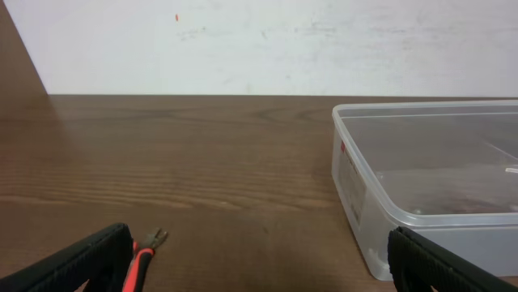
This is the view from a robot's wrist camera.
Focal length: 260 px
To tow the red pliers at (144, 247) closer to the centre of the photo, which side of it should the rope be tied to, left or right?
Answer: right
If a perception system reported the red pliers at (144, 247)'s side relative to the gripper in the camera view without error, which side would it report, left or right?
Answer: left
